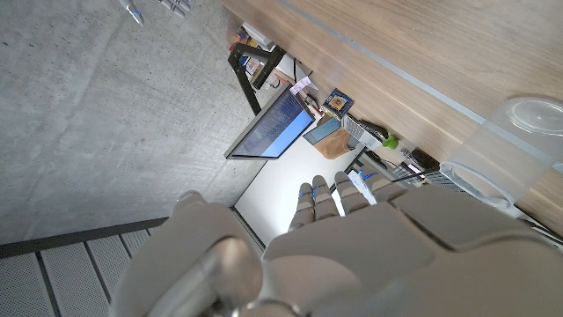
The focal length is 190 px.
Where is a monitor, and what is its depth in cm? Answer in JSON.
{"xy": [284, 119], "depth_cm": 91.3}
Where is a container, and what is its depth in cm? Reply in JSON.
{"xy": [511, 151], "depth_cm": 21.0}
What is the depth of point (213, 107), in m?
1.471
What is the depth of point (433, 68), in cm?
27.2
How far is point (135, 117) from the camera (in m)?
1.107
